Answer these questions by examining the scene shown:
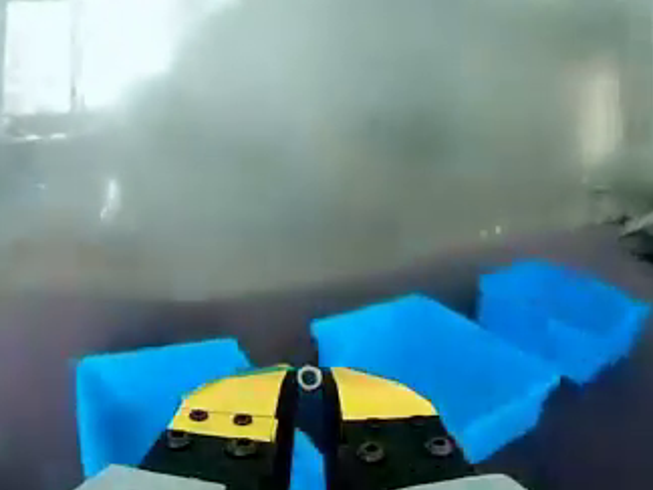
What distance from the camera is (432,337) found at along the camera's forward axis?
0.38 m

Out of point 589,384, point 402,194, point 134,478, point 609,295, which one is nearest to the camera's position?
point 134,478

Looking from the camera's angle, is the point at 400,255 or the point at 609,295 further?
the point at 400,255

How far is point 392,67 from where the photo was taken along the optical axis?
511 millimetres

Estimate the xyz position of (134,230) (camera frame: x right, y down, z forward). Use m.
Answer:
(-0.217, -0.012, 0.451)

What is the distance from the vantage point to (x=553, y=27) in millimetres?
620

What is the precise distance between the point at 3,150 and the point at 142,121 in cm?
16.8

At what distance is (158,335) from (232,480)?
0.37m

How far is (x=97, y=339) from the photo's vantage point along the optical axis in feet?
1.22

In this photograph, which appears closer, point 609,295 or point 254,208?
point 609,295

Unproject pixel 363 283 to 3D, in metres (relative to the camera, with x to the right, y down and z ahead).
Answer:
(0.050, 0.052, 0.575)

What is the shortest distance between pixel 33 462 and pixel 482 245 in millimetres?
675

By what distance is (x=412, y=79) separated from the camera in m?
0.53

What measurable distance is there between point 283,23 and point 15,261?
1.376 feet

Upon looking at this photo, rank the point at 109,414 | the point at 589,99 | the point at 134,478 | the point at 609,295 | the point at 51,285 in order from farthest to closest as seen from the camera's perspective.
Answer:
the point at 589,99
the point at 51,285
the point at 609,295
the point at 109,414
the point at 134,478

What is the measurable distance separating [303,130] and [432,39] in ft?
0.74

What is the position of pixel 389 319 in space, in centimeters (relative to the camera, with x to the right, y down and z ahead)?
(5.6, 6.7, 37.5)

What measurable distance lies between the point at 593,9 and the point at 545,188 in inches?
15.91

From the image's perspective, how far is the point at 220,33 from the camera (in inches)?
16.33

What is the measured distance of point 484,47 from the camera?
1.853ft

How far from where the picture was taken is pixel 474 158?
619 mm

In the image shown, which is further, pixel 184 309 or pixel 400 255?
pixel 400 255

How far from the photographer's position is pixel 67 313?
0.41 metres
